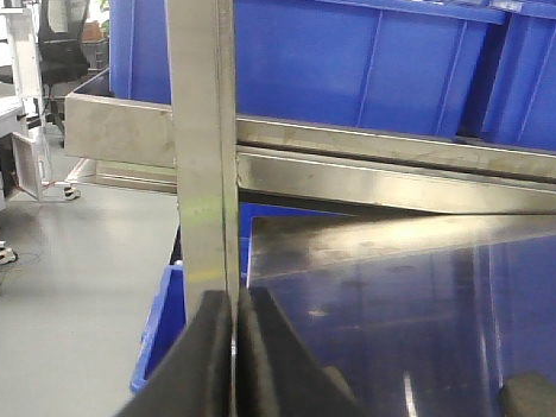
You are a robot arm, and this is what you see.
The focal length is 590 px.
Estimate the camera's range to the surface at (463,237).
[1] 59.4 centimetres
[2] 122.8 centimetres

[1] 59.4 centimetres

Estimate the camera's range to the surface at (286,12).
[1] 67.3 centimetres
[2] 35.7 centimetres
[3] 127.1 centimetres

[1] 67.3 centimetres

Estimate the camera's range to the surface at (226,235).
[1] 37.0 centimetres
[2] 65.7 centimetres

[2] 65.7 centimetres

Estimate the camera's range to the surface at (467,365).
[1] 41.3 centimetres
[2] 64.7 centimetres

[1] 41.3 centimetres

